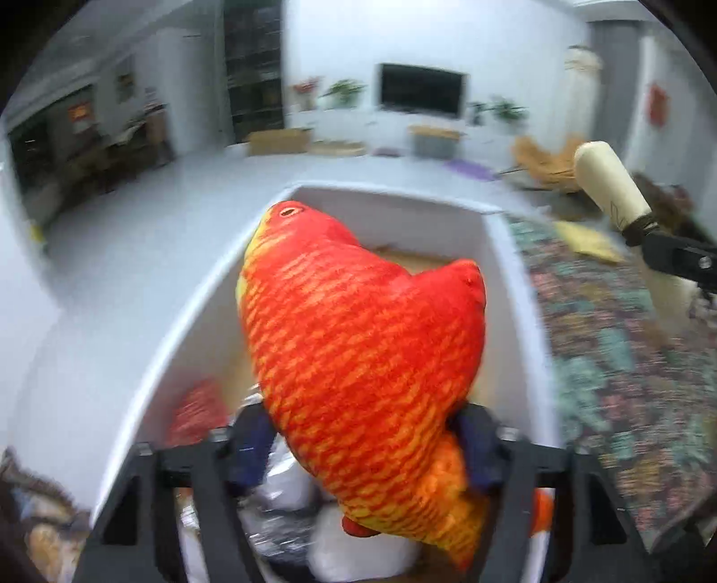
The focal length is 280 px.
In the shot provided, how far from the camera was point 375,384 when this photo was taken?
77 mm

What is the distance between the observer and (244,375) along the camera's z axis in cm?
27.7

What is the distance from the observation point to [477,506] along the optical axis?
0.235ft

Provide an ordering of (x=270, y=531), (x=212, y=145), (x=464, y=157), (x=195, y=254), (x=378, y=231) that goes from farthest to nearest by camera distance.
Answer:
(x=212, y=145)
(x=464, y=157)
(x=195, y=254)
(x=378, y=231)
(x=270, y=531)

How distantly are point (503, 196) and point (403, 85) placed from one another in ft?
4.849

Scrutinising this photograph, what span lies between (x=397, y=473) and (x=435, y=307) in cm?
5.4

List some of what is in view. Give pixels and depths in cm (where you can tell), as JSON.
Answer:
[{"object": "roll", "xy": [610, 184]}, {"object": "orange-red plush fish", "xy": [363, 350], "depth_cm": 7.9}, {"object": "white box", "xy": [516, 278], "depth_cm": 26.8}]

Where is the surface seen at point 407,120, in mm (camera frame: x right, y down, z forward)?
(429, -1812, 2201)

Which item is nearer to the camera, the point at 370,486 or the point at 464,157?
the point at 370,486

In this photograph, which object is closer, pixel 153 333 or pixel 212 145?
pixel 153 333

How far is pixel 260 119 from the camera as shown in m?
2.347

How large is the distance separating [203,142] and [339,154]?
2.067 meters

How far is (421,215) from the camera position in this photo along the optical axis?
37.9cm

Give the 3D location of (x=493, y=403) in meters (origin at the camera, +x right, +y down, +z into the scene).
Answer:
(0.136, 0.099, 0.253)

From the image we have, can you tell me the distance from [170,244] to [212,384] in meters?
1.663

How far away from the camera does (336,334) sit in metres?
0.081

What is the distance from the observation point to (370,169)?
6.787 feet

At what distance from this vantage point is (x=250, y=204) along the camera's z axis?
1696 millimetres
